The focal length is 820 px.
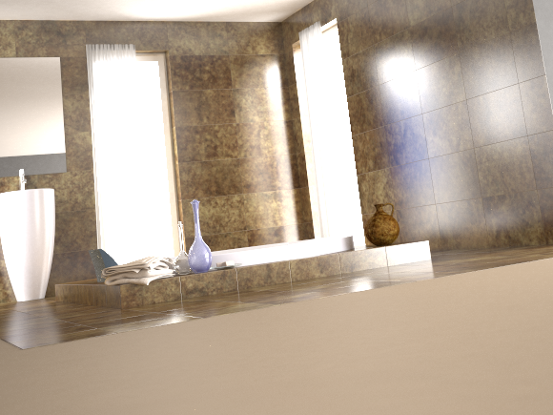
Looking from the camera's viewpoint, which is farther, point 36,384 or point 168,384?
point 36,384

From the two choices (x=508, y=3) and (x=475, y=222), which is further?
(x=475, y=222)

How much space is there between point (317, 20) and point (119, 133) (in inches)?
85.8

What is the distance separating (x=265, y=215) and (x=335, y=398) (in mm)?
6974

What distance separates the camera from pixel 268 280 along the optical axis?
4.96 metres

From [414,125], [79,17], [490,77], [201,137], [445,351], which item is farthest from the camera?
[201,137]

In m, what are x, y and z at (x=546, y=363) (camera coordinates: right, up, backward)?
(0.49, -0.28, -1.52)

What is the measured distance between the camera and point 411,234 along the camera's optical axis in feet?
22.4

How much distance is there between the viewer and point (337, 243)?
5446 mm

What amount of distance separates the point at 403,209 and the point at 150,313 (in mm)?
3334

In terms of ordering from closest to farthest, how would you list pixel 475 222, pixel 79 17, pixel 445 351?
pixel 445 351, pixel 475 222, pixel 79 17

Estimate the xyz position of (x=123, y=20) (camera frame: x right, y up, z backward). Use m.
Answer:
(-1.50, 1.82, -8.00)

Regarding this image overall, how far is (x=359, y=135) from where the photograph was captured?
7.41 m

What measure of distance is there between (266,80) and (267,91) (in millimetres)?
111

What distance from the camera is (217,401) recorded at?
1623 millimetres

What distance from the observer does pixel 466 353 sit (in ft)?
5.74

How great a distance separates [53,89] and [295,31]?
2455mm

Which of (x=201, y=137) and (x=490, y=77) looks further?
(x=201, y=137)

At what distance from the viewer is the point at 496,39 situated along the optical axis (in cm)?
555

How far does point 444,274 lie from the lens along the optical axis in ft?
13.1

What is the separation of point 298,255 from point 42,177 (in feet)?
11.0

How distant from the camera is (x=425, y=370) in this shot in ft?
5.34

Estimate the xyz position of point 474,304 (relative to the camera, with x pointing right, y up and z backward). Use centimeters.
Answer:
(61, -29, -259)
